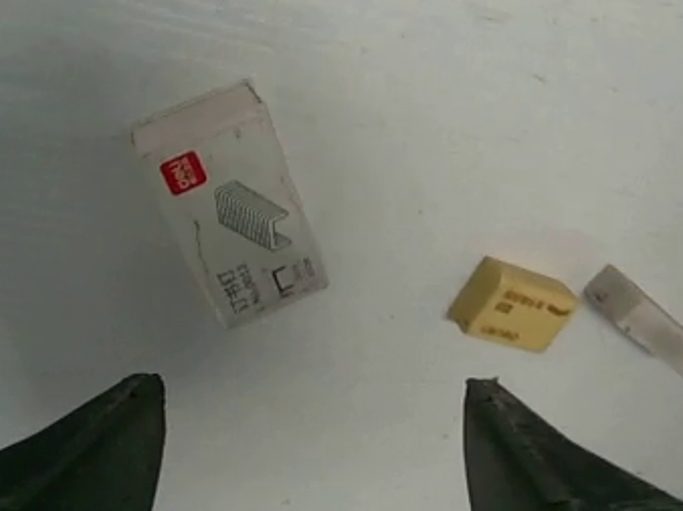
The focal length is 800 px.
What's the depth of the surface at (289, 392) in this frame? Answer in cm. about 24.3cm
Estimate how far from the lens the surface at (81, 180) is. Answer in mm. about 185mm
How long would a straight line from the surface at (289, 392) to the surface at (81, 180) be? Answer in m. about 0.094m
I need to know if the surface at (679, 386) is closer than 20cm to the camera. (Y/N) N
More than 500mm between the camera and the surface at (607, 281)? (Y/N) N
